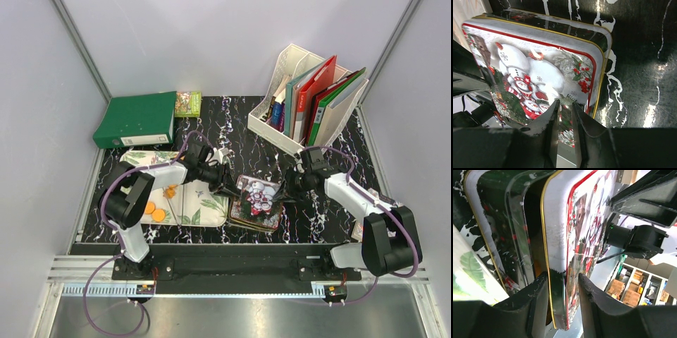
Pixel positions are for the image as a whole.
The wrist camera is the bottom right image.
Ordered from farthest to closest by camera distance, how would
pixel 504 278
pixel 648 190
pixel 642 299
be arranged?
1. pixel 642 299
2. pixel 648 190
3. pixel 504 278

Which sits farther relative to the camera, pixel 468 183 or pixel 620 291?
pixel 620 291

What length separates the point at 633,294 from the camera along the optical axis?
3.57m

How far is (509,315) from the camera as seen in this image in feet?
0.15

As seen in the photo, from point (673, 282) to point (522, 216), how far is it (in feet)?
3.65

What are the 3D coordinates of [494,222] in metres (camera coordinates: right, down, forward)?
(-0.050, -0.023, 0.116)

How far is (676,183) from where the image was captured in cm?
18.4

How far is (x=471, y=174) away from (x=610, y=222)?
424 millimetres

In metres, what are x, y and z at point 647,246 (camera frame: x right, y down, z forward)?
(0.207, -0.018, 0.405)

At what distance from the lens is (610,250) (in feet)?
2.05

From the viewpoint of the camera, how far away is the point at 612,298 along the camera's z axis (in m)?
0.09

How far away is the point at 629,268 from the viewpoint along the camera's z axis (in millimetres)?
3798

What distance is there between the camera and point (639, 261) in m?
3.81

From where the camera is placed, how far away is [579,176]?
0.10 m

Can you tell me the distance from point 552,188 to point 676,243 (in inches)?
16.88

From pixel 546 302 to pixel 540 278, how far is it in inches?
0.86

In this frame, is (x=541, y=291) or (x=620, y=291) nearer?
(x=541, y=291)

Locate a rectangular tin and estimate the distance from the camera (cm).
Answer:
(491,206), 10.8 cm
